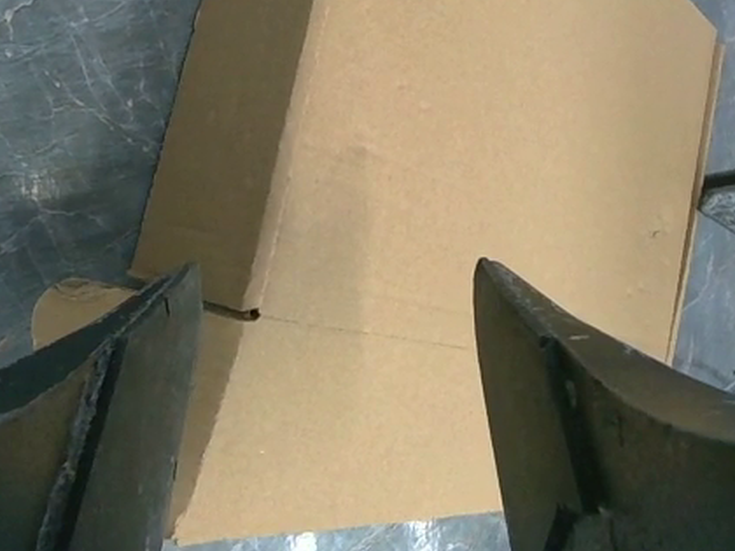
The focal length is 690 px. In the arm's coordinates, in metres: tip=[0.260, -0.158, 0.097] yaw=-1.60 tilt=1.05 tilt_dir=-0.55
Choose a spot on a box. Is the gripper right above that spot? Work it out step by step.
Box: pixel (445, 72)
Going straight down, the gripper lands at: (259, 266)
Error right in the picture ≈ 0.068 m
Error up in the picture ≈ 0.055 m
Picture right, in the arm's axes = (cos(yaw), sin(yaw)) = (cos(-1.60), sin(-1.60)) = (-0.029, -1.000)
Picture up, in the arm's axes = (-sin(yaw), cos(yaw)) = (1.000, -0.029)
Move = error right × picture right + error up × picture up = 0.068 × (-0.029, -1.000) + 0.055 × (1.000, -0.029) = (0.053, -0.070) m
Target = tip + move = (0.260, -0.158) + (0.053, -0.070) = (0.313, -0.228) m
Distance to move = √(0.053² + (-0.070)²) = 0.088 m
Lined up (within 0.02 m)? 0.088 ≥ 0.02, so no
